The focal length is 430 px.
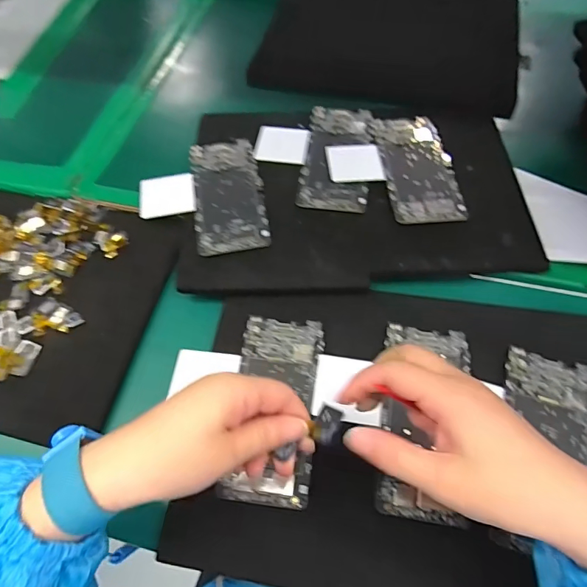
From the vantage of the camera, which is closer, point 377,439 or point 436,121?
point 377,439

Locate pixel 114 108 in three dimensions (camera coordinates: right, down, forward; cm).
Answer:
(-22.3, -23.0, 53.4)

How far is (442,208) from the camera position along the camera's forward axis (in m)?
0.433

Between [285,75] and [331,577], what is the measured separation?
604 millimetres

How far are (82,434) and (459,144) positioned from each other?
459 mm

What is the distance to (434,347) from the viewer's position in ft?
1.252

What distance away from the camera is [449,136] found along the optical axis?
1.604 feet

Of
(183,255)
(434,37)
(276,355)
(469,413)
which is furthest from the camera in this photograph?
(434,37)

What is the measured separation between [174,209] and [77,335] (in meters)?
0.160

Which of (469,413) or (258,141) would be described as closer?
(469,413)

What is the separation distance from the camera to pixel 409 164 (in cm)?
46.4

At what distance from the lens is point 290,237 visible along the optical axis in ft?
1.413

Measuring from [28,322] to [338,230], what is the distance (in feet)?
1.044

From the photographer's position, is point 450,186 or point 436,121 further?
point 436,121

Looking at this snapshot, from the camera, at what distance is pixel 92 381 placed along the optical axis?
1.261 ft

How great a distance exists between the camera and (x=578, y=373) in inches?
14.27

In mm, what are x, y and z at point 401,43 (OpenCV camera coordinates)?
(148, -342, 586)

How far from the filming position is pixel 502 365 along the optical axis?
37.0cm

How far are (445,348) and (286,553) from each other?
25.5cm

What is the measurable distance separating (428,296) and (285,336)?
0.451 ft

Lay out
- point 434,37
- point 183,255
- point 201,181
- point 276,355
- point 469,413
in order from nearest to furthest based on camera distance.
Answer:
point 469,413, point 276,355, point 183,255, point 201,181, point 434,37

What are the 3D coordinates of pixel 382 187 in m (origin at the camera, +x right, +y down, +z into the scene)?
(0.094, -0.112, 0.453)

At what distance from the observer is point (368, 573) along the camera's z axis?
0.403m
